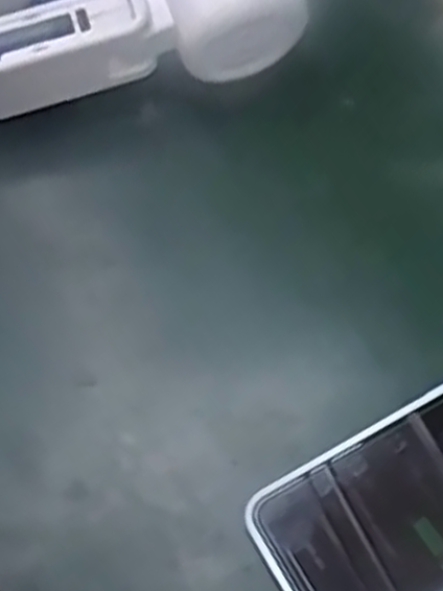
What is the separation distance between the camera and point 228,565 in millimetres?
303

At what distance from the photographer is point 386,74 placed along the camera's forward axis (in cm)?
39.2

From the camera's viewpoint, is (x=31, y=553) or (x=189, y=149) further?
(x=189, y=149)

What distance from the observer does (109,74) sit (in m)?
0.370

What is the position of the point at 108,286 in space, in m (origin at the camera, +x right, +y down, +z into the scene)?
(-0.049, -0.003, 0.350)

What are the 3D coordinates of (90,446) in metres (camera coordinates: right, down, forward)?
(-0.054, 0.062, 0.321)

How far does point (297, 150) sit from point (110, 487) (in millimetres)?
172

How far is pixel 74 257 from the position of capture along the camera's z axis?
1.161 feet

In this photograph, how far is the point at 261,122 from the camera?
1.238 ft

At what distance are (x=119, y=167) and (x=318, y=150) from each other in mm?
90

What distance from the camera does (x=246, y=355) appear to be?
1.116 feet

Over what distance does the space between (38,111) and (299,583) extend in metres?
0.238

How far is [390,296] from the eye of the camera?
1.140ft

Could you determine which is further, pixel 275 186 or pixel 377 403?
pixel 275 186

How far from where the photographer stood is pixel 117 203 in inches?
14.44

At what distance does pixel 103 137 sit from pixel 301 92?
0.092 meters

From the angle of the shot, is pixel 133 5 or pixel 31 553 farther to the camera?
pixel 133 5

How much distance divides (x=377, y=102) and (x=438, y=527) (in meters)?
0.199

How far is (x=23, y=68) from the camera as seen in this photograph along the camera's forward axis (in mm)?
348

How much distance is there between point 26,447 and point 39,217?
0.103m

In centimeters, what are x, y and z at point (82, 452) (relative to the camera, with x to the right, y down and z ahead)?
(-5.7, 6.4, 31.9)
